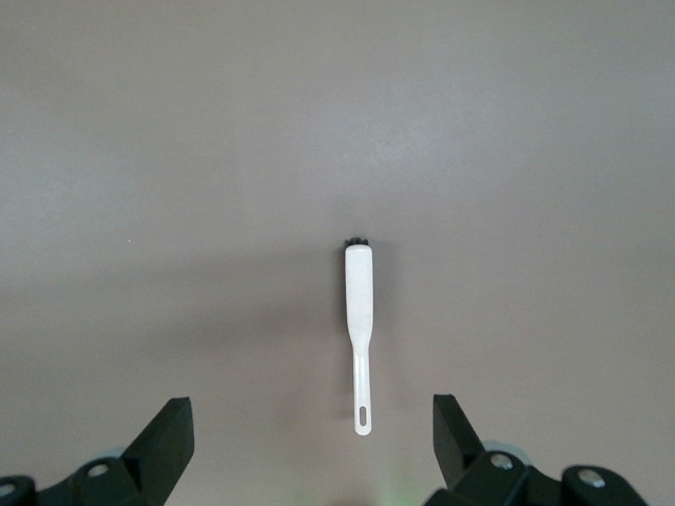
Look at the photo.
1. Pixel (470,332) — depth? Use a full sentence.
The range from the camera to pixel (470,332) is 0.653 meters.
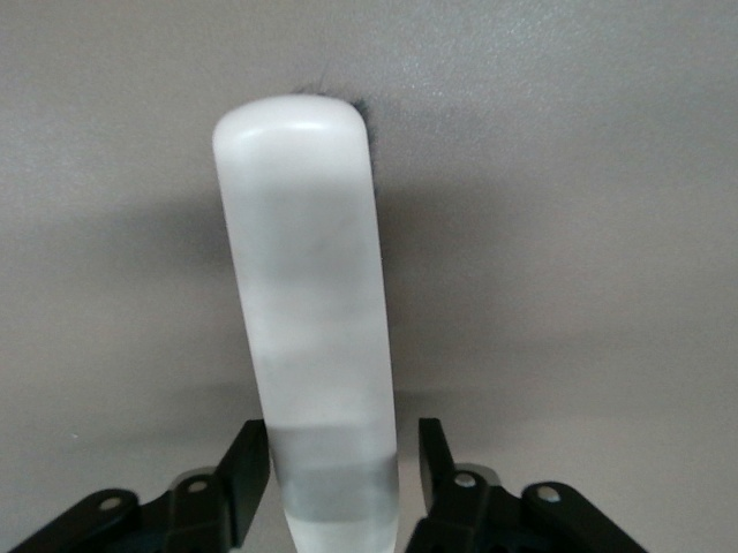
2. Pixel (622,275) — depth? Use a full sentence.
The range from the camera to pixel (622,275) is 0.159 meters.
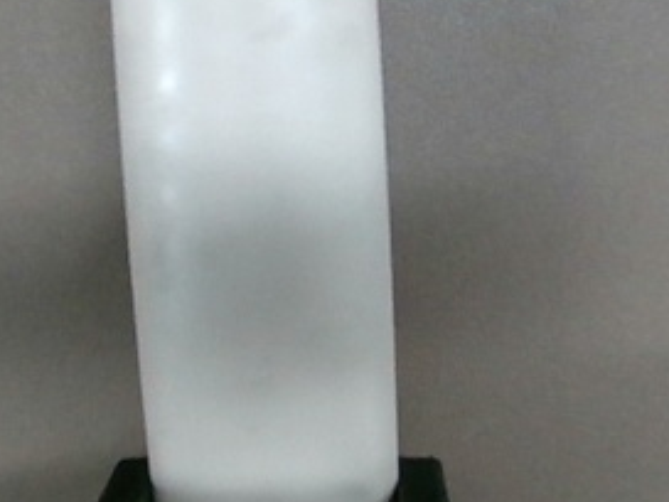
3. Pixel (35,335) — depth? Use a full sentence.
The range from the camera to pixel (35,335) is 0.193 meters.
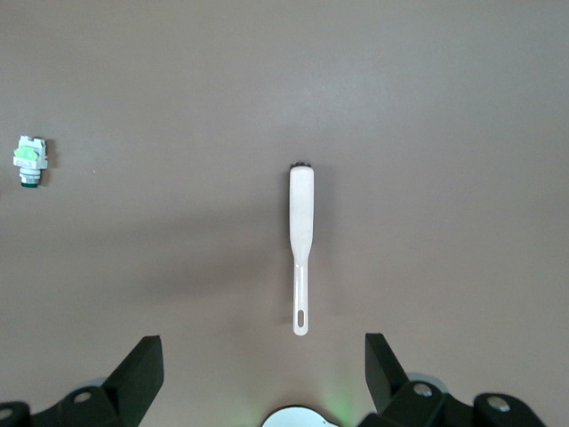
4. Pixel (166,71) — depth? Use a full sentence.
The range from the camera to pixel (166,71) is 0.562 meters.
